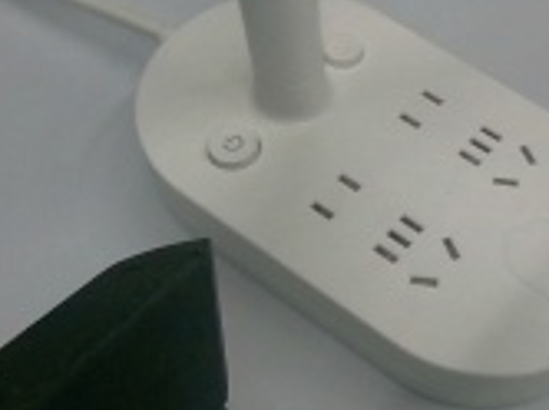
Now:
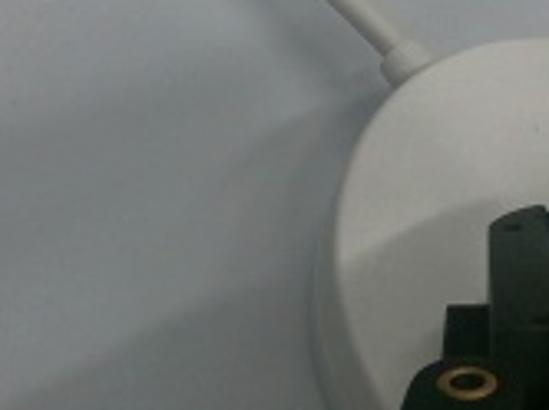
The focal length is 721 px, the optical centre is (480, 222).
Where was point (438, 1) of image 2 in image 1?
out of view
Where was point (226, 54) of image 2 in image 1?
[78, 72]
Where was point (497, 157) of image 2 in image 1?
[212, 64]
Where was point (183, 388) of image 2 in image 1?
[102, 234]
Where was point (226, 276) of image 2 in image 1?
[110, 179]
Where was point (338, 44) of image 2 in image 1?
[141, 44]
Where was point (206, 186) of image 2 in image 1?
[87, 141]
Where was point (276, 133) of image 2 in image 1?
[117, 103]
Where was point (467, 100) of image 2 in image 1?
[191, 43]
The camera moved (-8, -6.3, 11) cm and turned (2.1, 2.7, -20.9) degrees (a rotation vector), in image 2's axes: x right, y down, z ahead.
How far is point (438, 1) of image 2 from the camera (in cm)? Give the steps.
In image 1: out of view, so can't triangulate
Estimated depth: about 18.3 cm
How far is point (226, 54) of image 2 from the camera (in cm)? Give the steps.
In image 1: (78, 72)
Lens distortion: small
Without the rotation = (78, 72) rotated by (-2.1, -2.7, 20.9) degrees = (115, -46)
Shift in x = 115 - 226 = -111 px
Pixels from centre = 115 - 480 = -365 px
Depth = (focal length * move right - pixels from centre * move ahead) / shift = (721 * (-8) - (-365) * 11) / (-111) = (-5768 - (-4015)) / (-111) = -1753 / (-111) = 15.8 cm
